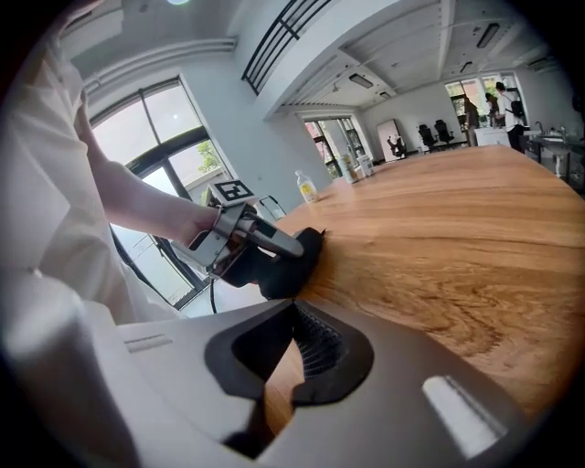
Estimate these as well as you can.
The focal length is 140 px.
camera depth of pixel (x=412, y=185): 0.30 m
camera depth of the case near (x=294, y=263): 0.19 m
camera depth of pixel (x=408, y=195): 0.28 m
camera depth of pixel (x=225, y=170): 2.42 m
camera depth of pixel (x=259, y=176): 2.46 m
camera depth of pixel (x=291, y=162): 2.77 m
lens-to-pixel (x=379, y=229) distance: 0.24 m
